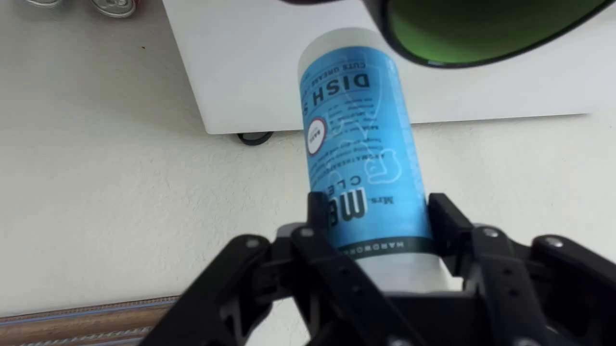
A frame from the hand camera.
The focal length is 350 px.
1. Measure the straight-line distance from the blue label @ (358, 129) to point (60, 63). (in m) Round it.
About 0.44 metres.
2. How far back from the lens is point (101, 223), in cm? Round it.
About 37 centimetres.
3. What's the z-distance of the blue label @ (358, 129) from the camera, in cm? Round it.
About 16 centimetres.
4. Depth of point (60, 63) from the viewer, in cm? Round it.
About 44 centimetres.
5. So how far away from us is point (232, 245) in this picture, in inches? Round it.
About 5 inches.
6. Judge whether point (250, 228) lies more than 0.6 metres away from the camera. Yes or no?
No.
